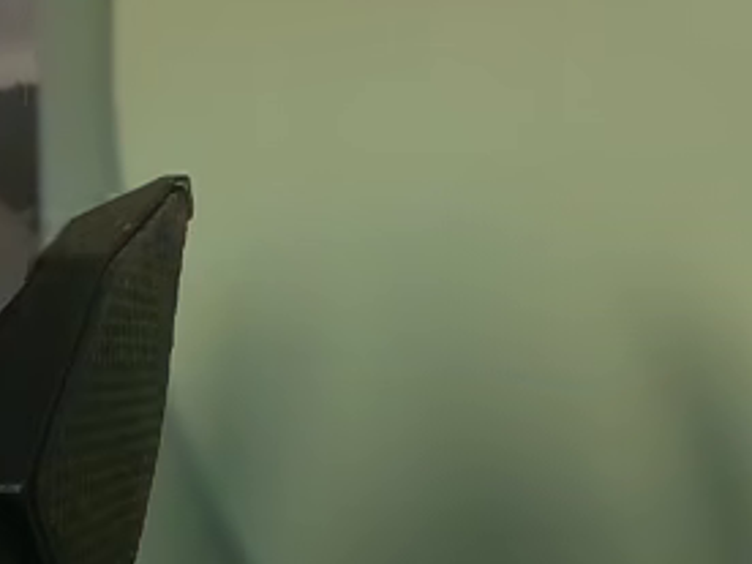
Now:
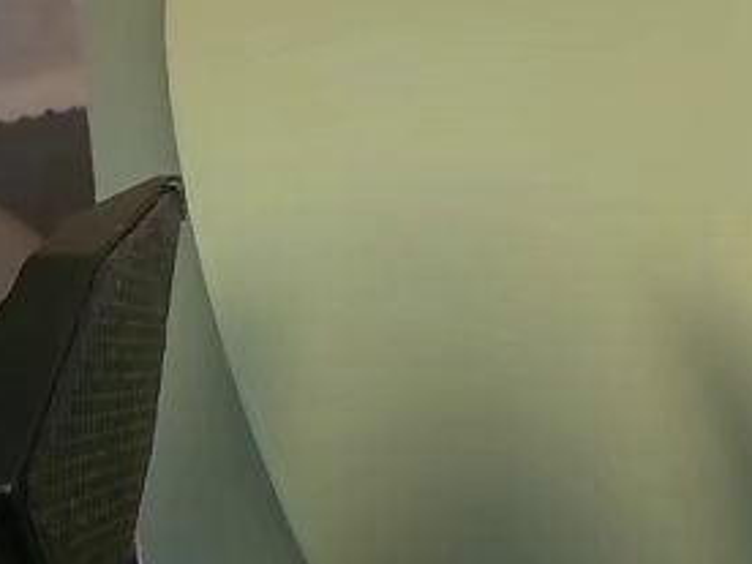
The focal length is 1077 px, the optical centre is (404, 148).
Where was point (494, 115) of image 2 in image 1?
[405, 97]
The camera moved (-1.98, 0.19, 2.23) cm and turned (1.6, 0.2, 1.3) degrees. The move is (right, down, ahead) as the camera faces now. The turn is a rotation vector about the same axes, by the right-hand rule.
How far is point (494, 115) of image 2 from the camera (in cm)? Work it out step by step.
Match in image 1: (405, 97)
Lens distortion: small
With the camera's turn undone = (405, 97) rotated by (-1.6, -0.2, -1.3) degrees = (400, 127)
Parallax in x = 400 − 494 = -94 px
Pixels from centre = 400 − 404 = -4 px
Depth = (focal length × move right − pixels from centre × move ahead) ÷ parallax = (1077 × (-1.98) − (-4) × 2.23) ÷ (-94) = (-2132.46 − (-8.92)) ÷ (-94) = -2123.54 ÷ (-94) = 22.6 cm
